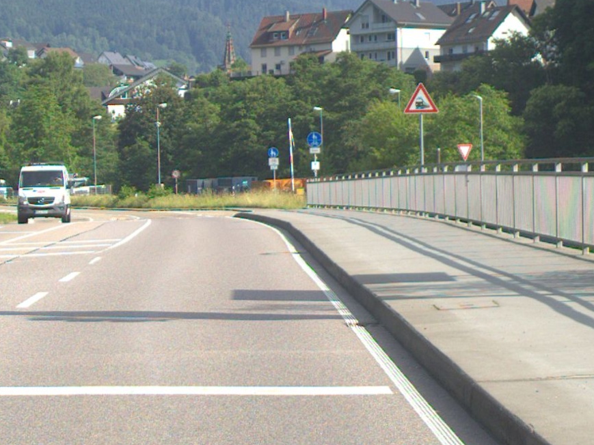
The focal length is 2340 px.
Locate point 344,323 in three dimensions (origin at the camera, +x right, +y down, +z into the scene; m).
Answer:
(0.44, 0.94, 21.81)

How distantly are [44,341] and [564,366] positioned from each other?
6128 millimetres

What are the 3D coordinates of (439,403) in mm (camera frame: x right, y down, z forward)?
(896, 1138, 14859)

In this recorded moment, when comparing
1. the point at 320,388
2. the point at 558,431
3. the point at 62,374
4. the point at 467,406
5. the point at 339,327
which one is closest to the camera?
the point at 558,431

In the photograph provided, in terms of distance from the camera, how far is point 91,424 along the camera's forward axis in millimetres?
13671

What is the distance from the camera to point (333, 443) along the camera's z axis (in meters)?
12.9

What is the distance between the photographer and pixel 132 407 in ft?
47.8

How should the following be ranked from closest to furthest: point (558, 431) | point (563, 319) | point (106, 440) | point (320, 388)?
point (558, 431) → point (106, 440) → point (320, 388) → point (563, 319)

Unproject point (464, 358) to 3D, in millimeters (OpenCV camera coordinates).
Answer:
(1143, 926, 16077)

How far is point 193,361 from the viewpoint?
705 inches

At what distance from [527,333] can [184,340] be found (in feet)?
11.4

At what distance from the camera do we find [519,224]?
38.7 meters

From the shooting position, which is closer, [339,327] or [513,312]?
[513,312]

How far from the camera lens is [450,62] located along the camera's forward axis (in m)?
57.2

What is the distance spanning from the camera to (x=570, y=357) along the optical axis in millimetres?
15715

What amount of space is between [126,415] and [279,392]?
1634 mm

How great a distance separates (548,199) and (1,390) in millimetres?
20070

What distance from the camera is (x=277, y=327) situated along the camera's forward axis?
2165 centimetres

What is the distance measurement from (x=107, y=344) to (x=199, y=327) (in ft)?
7.13

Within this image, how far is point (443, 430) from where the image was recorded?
44.2 feet

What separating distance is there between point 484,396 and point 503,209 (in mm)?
27043

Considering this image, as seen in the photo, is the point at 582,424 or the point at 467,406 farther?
the point at 467,406

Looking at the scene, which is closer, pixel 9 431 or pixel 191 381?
pixel 9 431
